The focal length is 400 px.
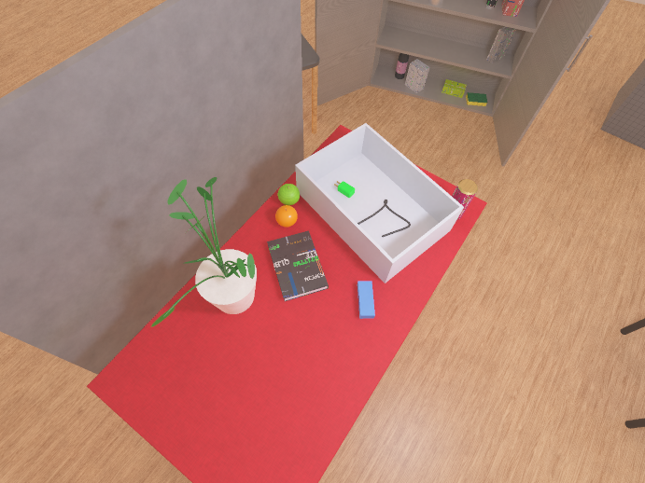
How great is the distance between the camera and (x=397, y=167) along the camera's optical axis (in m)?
1.159

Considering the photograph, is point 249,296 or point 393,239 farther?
point 393,239

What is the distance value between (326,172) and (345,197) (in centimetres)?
10.1

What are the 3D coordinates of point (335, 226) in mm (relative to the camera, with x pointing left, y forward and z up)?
(-36, 1104, 42)

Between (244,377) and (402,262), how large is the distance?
1.541ft

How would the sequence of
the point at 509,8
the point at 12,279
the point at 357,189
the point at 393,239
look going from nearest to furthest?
the point at 12,279 → the point at 393,239 → the point at 357,189 → the point at 509,8

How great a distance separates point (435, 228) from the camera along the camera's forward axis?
3.282 feet

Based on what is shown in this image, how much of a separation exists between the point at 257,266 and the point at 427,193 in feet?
1.671

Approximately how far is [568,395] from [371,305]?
1111mm

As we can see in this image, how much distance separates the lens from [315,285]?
102.7cm

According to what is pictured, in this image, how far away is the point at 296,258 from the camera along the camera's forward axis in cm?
106.3

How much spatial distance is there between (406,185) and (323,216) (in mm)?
264

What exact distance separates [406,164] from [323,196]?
0.849 feet

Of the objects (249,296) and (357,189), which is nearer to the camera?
(249,296)

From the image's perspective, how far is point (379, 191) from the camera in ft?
3.928

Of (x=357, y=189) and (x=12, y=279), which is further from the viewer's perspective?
(x=357, y=189)

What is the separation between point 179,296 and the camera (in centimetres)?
102.6

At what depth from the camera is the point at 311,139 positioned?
2.191m

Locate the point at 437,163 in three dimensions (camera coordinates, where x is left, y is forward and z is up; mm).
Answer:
(-614, 2130, 417)

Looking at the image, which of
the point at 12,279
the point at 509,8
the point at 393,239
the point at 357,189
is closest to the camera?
the point at 12,279

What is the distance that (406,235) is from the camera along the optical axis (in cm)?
112.5

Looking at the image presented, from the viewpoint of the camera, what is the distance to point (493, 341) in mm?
1666

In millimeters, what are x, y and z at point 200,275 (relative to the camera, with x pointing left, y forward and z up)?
(277, 920, -77)
